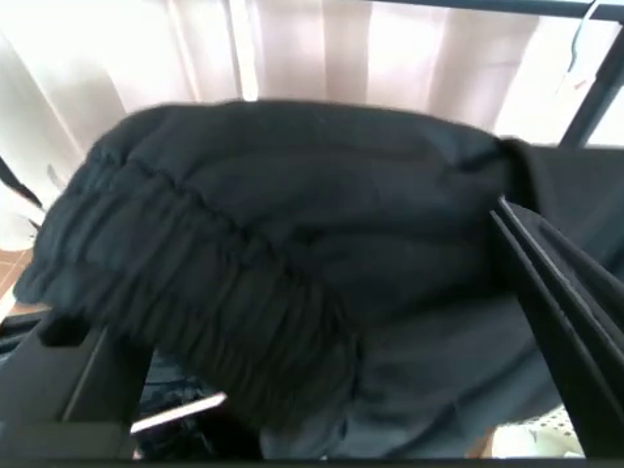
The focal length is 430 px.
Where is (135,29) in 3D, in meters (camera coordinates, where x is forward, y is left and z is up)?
(0.673, 0.288, 0.334)

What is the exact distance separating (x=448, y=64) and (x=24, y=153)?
0.968 m

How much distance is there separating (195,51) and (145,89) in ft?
0.467

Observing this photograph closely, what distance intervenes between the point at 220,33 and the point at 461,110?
398 millimetres

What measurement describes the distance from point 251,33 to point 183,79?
16.7 cm

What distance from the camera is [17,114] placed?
0.872m

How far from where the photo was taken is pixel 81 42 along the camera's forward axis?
711 mm

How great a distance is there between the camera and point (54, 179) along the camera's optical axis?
1.050 m

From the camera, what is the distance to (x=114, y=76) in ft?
2.474

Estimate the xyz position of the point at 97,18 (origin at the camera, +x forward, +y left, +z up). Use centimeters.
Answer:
(66.4, 34.6, 34.8)

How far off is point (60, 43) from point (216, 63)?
0.287 metres

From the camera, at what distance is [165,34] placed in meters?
0.673

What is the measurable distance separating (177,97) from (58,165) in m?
0.437

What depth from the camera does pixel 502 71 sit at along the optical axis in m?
0.589

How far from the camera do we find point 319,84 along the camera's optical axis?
27.79 inches

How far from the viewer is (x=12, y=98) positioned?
84.4cm

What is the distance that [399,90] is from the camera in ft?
2.177

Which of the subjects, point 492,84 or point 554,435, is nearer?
point 492,84

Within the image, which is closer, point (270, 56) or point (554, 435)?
point (270, 56)

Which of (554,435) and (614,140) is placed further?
(554,435)

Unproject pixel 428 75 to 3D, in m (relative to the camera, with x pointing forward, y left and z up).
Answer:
(0.633, -0.175, 0.240)
